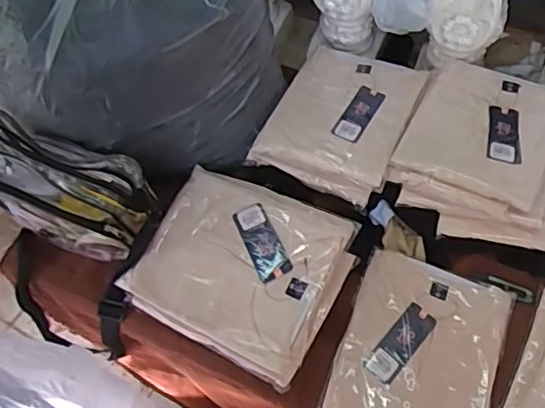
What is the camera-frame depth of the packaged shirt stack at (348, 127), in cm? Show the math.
Opposite edges: (376, 59), (318, 191)
Physical size across the line of sight ≈ 23.6 cm
Size in the image = √((376 − 318)² + (191 − 59)²) = 144 px
Focal length ≈ 560 px
Distance from the camera = focal length × physical size / size in the image = 560 × 23.6 / 144 = 91.8 cm
